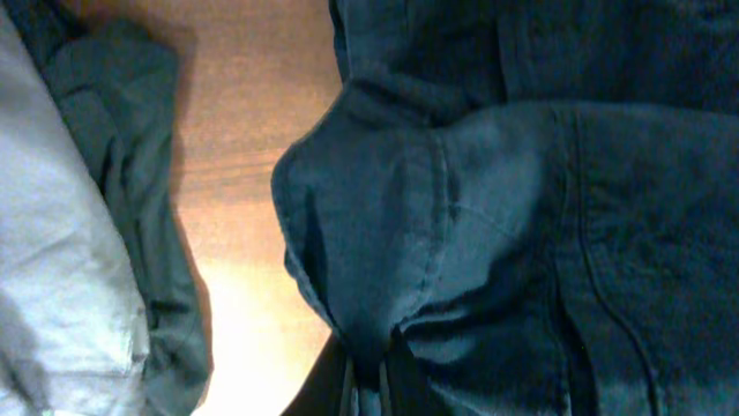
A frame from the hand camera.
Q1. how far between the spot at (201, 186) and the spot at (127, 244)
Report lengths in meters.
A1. 0.064 m

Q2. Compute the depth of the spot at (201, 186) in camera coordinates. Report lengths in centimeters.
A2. 27.4 cm

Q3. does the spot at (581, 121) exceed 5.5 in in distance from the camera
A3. Yes

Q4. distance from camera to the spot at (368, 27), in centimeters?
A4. 24.0 cm

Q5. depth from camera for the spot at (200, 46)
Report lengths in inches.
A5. 10.1 in

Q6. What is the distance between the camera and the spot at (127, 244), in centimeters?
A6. 26.3 cm

